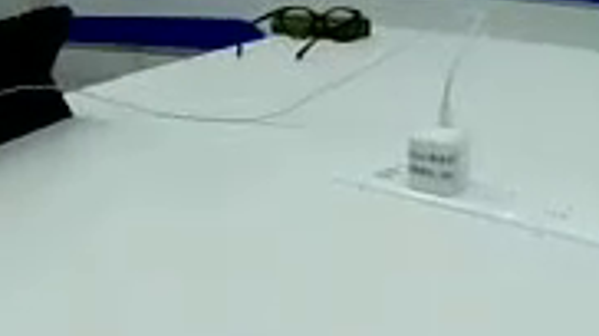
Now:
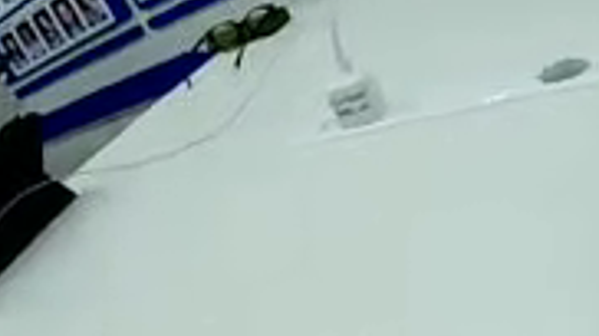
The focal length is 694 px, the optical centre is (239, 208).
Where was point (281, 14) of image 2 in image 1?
[363, 27]
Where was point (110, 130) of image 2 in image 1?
[134, 61]
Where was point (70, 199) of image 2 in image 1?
[64, 116]
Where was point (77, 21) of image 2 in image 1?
out of view
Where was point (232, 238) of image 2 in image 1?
[232, 259]
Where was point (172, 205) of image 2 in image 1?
[174, 180]
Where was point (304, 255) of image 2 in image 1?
[319, 331]
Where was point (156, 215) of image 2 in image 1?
[150, 182]
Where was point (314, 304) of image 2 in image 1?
out of view
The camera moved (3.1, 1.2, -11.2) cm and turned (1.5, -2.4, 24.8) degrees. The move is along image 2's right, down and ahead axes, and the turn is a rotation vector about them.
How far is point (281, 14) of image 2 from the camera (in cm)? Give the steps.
In image 1: (363, 27)
Lens distortion: too large to triangulate
Depth by eye ≈ 113.7 cm
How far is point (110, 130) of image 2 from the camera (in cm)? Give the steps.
In image 1: (134, 61)
Lens distortion: small
Without the rotation = (134, 61) rotated by (-1.5, 2.4, -24.8) degrees = (116, 131)
Parallax in x = 116 − 110 = 6 px, too small to triangulate
Depth by eye ≈ 372.2 cm
